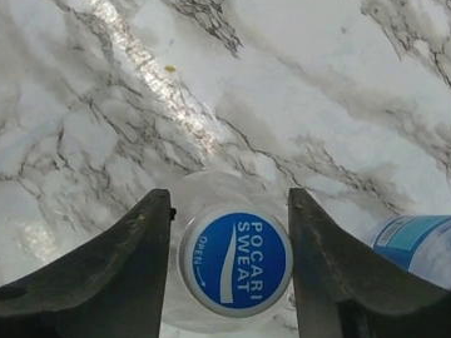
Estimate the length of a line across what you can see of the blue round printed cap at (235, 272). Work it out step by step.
True size ≈ 2.7 cm
Edge pixels: (233, 315), (239, 209)
Size in the image = √((239 − 233)² + (315 − 209)²) = 106 px
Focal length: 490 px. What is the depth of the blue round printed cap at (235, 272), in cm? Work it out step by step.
Distance = focal length × true size / size in the image = 490 × 2.7 / 106 = 12.5 cm
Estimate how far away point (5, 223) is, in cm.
33.2
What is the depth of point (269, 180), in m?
0.344
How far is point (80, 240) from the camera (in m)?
0.332
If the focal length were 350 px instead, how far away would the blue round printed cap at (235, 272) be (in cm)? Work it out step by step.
Distance = focal length × true size / size in the image = 350 × 2.7 / 106 = 8.9 cm
